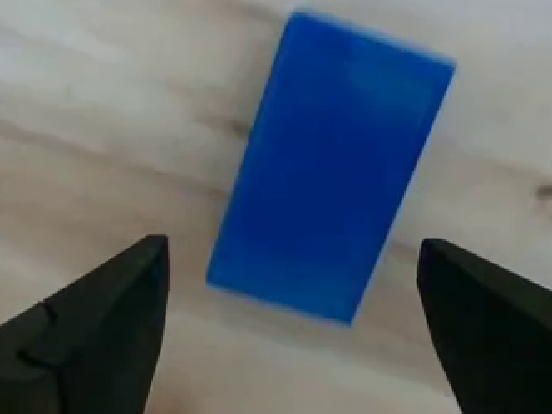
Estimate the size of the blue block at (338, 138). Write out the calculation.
Actual size ≈ 6.2 cm
Edge pixels: (283, 306), (373, 36)
Size in pixels = sqrt((373 - 283)^2 + (306 - 36)^2) = 285 px
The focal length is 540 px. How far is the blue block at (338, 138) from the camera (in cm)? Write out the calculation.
Depth = focal length * actual size / size in pixels = 540 * 6.2 / 285 = 11.7 cm
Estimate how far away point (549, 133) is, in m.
0.124
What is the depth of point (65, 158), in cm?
13.2
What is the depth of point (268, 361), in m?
0.142
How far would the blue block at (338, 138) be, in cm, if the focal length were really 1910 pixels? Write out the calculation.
Depth = focal length * actual size / size in pixels = 1910 * 6.2 / 285 = 41.6 cm
